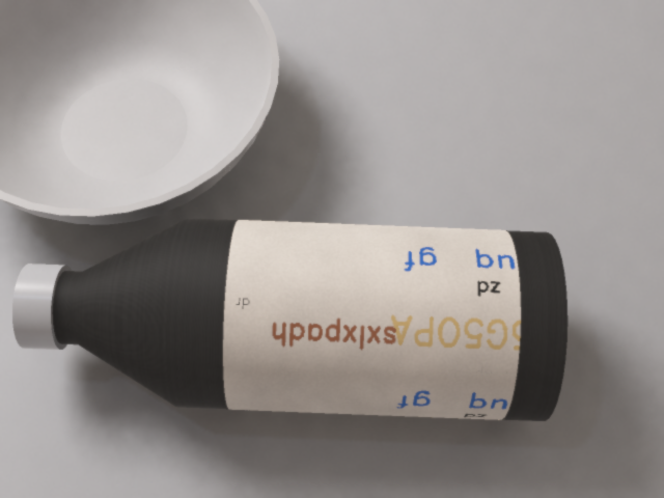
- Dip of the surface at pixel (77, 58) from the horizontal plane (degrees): 36 degrees
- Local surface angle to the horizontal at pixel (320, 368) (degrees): 55 degrees
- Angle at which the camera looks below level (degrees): 62 degrees
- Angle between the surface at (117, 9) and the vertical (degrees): 36 degrees
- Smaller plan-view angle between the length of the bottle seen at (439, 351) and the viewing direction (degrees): 90 degrees
